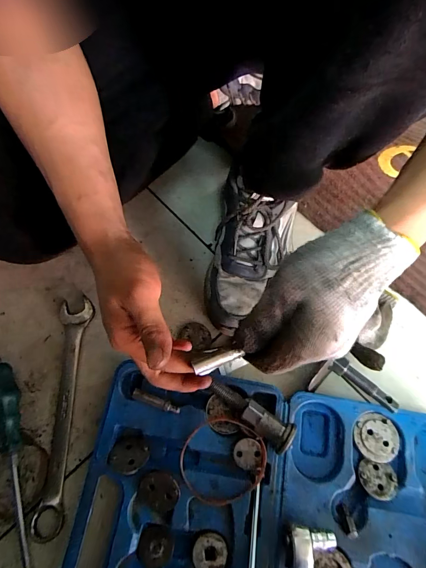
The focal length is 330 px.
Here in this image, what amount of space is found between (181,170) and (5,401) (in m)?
0.39

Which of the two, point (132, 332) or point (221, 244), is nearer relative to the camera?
point (132, 332)

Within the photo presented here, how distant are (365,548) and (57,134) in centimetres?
48.2

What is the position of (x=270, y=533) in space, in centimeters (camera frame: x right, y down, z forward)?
(5.6, 24.7, 32.5)

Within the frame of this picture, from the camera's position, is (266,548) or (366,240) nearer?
(366,240)

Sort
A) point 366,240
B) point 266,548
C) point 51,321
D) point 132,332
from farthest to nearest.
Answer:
point 51,321 → point 266,548 → point 132,332 → point 366,240

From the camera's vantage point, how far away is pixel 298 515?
33.4 centimetres

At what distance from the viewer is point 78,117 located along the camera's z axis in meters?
0.28

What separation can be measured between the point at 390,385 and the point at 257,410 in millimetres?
189

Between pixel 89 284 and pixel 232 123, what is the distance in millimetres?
337

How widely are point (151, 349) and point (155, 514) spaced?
21.6 centimetres

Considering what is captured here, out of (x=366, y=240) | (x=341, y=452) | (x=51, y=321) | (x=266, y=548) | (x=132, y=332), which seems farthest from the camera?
(x=51, y=321)

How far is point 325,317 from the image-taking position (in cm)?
21.9

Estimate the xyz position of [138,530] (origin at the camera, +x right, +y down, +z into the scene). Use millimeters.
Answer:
(-74, 246, 329)

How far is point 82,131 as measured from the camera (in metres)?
0.28

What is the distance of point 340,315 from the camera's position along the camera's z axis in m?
0.22

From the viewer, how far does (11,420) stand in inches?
14.01

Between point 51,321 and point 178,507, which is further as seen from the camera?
point 51,321

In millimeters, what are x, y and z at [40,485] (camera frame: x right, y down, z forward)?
(-185, 215, 351)

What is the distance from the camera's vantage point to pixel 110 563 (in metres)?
0.31

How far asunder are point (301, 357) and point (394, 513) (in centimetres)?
25.2

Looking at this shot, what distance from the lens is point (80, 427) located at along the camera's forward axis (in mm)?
377

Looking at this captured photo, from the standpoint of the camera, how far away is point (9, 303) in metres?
0.43
